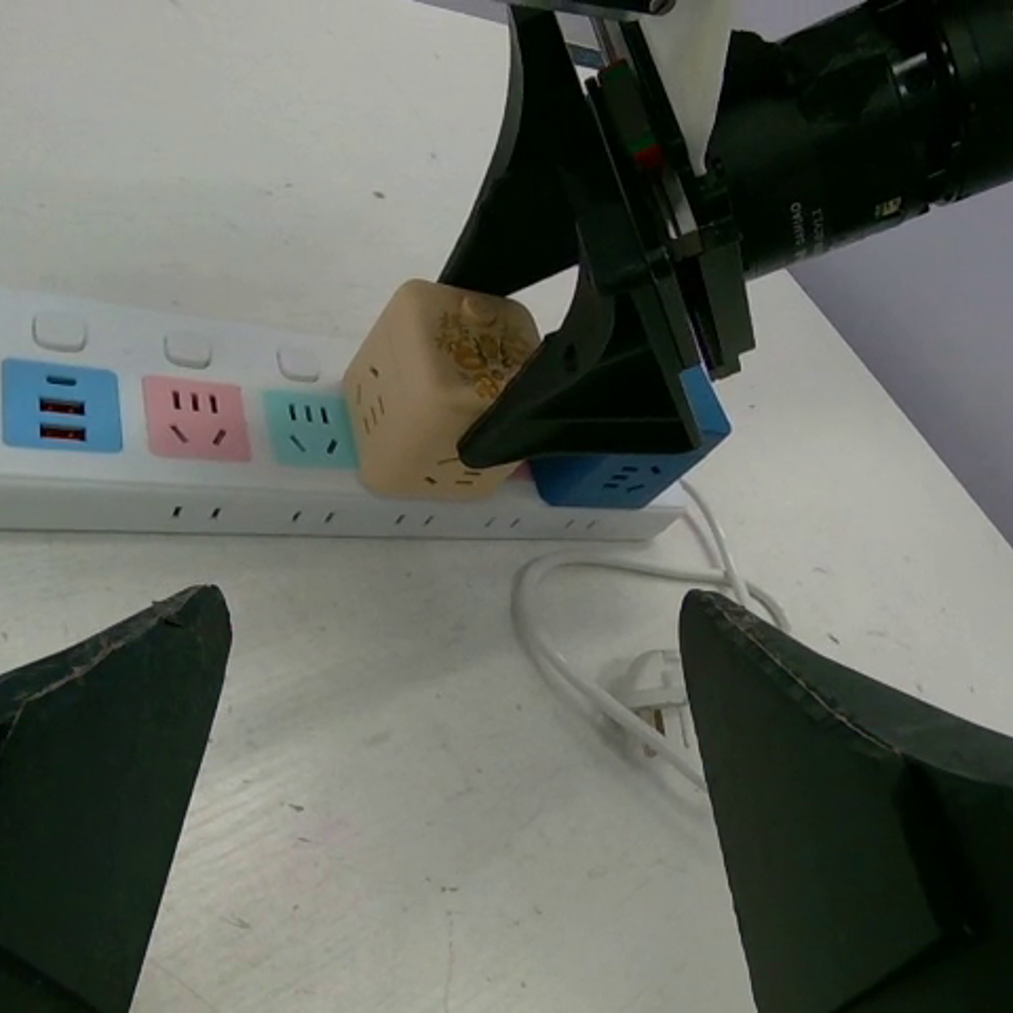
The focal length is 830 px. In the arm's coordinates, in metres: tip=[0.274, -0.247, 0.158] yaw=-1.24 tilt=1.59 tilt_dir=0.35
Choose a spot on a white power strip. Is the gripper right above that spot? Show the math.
White power strip: at (81, 416)
Where the gripper would land: (224, 845)
Offset right in the picture ≈ -0.081 m
Offset up in the picture ≈ 0.110 m
Picture right, in the arm's axes = (cos(yaw), sin(yaw)) = (cos(-1.24), sin(-1.24)) = (0.325, -0.946)
Picture up, in the arm's axes = (-sin(yaw), cos(yaw)) = (0.946, 0.325)
Move = offset right × picture right + offset up × picture up = -0.081 × (0.325, -0.946) + 0.110 × (0.946, 0.325) = (0.078, 0.112) m
New position = tip + move = (0.274, -0.247) + (0.078, 0.112) = (0.352, -0.135) m
Length of the move = √(0.078² + 0.112²) = 0.136 m
Lined up (within 0.02 m)? 0.136 ≥ 0.02, so no
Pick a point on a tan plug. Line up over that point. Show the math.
Tan plug: at (446, 347)
Where the gripper would land: (224, 845)
Offset right in the picture ≈ 0.018 m
Offset up in the picture ≈ 0.138 m
Picture right, in the arm's axes = (cos(yaw), sin(yaw)) = (cos(-1.24), sin(-1.24)) = (0.325, -0.946)
Picture up, in the arm's axes = (-sin(yaw), cos(yaw)) = (0.946, 0.325)
Move = offset right × picture right + offset up × picture up = 0.018 × (0.325, -0.946) + 0.138 × (0.946, 0.325) = (0.136, 0.028) m
New position = tip + move = (0.274, -0.247) + (0.136, 0.028) = (0.410, -0.219) m
Length of the move = √(0.136² + 0.028²) = 0.139 m
Lined up already (within 0.02 m)? 0.139 ≥ 0.02, so no
